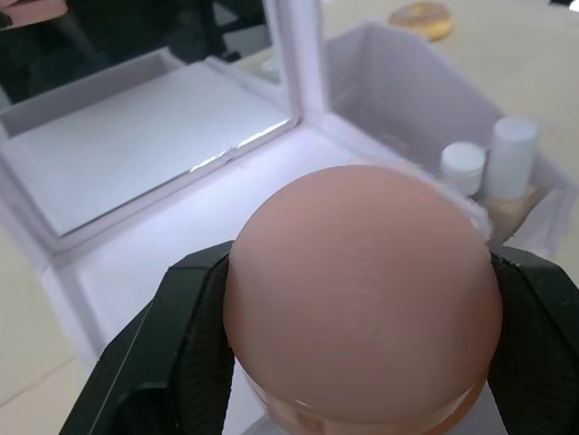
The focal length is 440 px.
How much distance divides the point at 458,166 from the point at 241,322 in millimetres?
196

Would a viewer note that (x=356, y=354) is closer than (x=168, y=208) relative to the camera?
Yes

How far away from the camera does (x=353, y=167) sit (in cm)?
10.1

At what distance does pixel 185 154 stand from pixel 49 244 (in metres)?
0.090

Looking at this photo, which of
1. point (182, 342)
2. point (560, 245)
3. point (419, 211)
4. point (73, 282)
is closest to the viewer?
point (182, 342)

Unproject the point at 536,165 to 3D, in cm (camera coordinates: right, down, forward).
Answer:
(16.0, -3.4, 27.2)

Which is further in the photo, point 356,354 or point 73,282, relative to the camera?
point 73,282

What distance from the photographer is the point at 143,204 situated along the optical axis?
10.07 inches

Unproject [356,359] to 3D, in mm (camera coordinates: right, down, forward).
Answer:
(11, 24, 74)

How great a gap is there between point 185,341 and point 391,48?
0.308m

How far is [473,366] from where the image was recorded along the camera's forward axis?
75 millimetres

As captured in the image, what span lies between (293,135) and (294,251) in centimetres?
19.2

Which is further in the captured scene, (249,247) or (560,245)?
(560,245)

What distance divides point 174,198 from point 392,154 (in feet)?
0.421

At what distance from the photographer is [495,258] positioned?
0.085 metres

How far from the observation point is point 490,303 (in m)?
0.081

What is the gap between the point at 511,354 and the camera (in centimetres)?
7.7

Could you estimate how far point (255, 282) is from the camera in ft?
0.276

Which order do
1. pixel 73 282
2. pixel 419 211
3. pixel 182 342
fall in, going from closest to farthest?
pixel 182 342 → pixel 419 211 → pixel 73 282

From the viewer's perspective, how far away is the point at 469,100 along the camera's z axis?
0.290 meters

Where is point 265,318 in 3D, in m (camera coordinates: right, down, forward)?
(-0.004, 0.018, 0.080)

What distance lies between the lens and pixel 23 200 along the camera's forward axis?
21.1cm

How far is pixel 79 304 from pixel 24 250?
0.037 metres
